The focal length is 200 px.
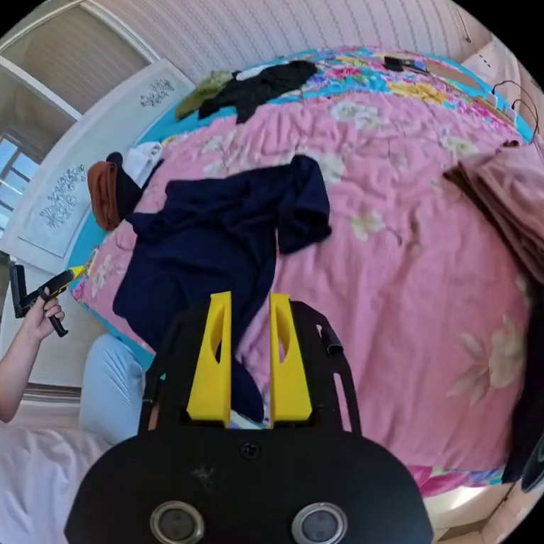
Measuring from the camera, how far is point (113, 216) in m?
0.542

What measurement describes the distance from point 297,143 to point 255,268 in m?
0.316

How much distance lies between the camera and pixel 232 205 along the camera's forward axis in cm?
35.7

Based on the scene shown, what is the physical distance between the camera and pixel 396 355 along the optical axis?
0.180 meters

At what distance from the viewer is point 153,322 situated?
1.032ft

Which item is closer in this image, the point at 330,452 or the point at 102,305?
the point at 330,452

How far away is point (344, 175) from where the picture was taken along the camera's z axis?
0.311m

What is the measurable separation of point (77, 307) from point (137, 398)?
1.100 meters

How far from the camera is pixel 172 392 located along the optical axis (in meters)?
0.056

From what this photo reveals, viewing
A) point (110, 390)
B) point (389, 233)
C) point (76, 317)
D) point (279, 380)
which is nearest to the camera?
point (279, 380)

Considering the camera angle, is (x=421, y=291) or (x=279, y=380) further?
(x=421, y=291)

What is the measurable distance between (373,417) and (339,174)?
1.170ft

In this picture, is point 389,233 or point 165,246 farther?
point 165,246

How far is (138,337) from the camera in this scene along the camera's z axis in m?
0.347

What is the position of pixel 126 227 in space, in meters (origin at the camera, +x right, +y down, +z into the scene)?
(-0.464, -0.158, 0.524)

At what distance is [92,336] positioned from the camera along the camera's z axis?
98.3 centimetres

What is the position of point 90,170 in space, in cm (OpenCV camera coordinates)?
(-70.2, -43.7, 52.2)

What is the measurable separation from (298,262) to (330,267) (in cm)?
4.6

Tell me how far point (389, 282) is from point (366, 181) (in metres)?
0.175

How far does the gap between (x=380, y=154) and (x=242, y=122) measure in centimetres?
43.3

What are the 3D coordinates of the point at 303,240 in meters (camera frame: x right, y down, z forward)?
(0.043, -0.043, 0.262)

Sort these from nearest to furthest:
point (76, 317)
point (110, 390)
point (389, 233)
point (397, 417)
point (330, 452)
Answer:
point (330, 452), point (397, 417), point (389, 233), point (110, 390), point (76, 317)

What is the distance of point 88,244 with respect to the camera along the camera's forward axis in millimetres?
672
